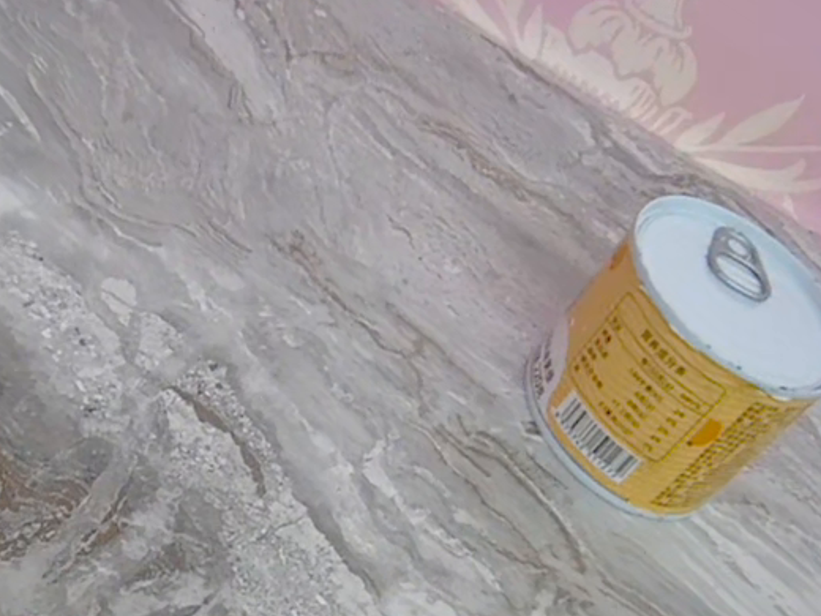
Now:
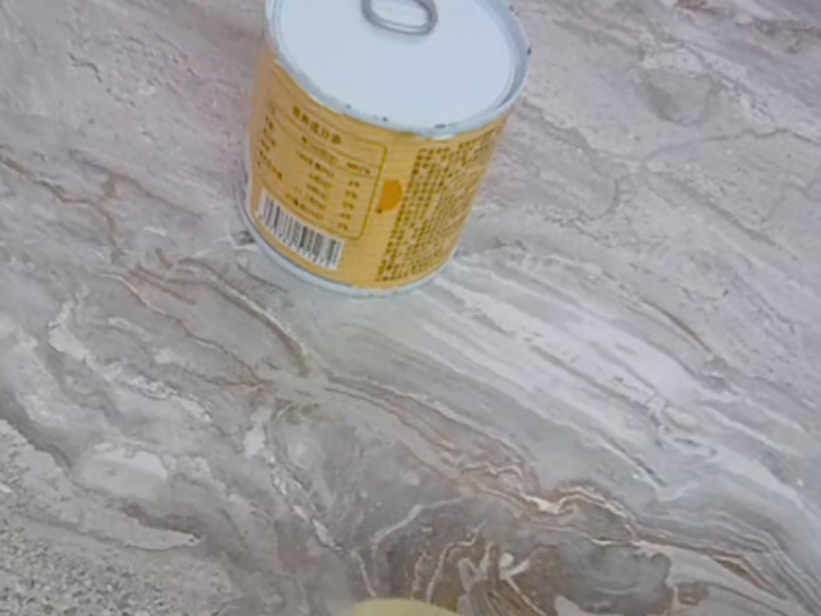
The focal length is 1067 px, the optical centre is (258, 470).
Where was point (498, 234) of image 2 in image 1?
[746, 492]
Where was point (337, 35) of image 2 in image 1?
[688, 279]
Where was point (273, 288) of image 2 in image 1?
[556, 482]
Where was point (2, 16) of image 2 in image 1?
[333, 164]
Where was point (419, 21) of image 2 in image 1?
[754, 288]
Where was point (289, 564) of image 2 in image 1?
out of view
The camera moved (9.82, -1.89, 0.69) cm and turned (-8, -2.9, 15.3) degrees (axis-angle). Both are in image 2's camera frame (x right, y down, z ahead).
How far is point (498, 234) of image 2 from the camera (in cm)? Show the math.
Match in image 1: (746, 492)
Lens distortion: small, but non-square pixels can throw off triangulation
Depth: about 34.8 cm
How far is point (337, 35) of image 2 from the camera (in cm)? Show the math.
Match in image 1: (688, 279)
Lens distortion: small, but non-square pixels can throw off triangulation
Depth: about 29.0 cm
